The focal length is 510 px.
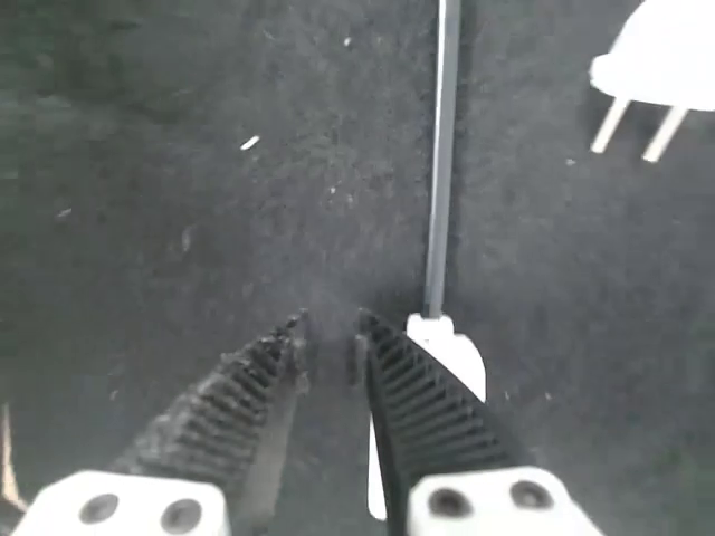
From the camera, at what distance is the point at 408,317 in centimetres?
14.2

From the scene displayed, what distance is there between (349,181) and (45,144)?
7.7cm

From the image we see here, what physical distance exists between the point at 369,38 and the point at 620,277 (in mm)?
89

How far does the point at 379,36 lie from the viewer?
11.5 cm

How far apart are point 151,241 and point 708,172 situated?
0.14m

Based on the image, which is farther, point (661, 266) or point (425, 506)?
point (661, 266)

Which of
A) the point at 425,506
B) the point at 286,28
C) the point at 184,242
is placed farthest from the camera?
the point at 184,242

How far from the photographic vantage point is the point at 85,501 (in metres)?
0.07

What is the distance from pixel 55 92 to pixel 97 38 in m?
0.02

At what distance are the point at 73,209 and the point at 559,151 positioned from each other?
125 mm

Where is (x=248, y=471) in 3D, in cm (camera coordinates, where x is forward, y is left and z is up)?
(8.5, 1.7, -3.5)

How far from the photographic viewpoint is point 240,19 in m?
0.12

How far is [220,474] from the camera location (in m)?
0.08

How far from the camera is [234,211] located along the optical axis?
0.13 metres

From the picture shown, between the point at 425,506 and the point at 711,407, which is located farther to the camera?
the point at 711,407

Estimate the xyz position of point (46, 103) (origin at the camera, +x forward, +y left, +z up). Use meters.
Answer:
(0.124, 0.075, 0.039)

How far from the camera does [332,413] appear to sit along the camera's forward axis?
0.16 m

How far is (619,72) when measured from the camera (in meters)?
0.11

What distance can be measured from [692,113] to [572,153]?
2.8 cm

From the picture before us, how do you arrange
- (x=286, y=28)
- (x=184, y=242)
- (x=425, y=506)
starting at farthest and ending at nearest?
(x=184, y=242)
(x=286, y=28)
(x=425, y=506)

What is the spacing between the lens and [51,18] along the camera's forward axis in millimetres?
117

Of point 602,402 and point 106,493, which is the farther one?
point 602,402

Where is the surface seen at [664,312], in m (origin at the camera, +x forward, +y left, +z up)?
(0.139, -0.085, -0.014)
